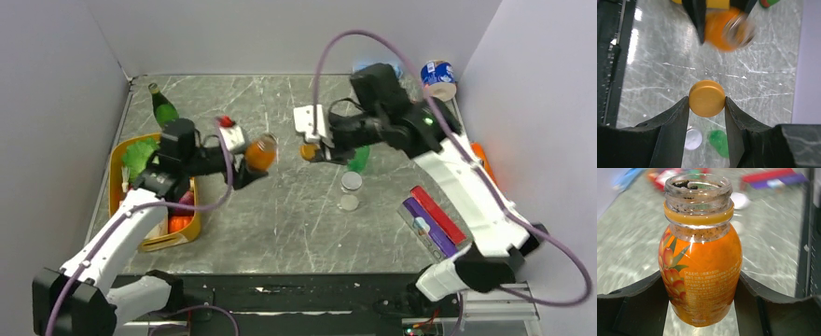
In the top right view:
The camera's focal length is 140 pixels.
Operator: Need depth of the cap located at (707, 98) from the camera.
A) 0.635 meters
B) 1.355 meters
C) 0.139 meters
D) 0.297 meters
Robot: C)
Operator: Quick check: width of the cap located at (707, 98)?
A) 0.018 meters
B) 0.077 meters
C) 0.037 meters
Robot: C)
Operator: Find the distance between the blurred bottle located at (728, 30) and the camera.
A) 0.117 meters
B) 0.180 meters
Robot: B)
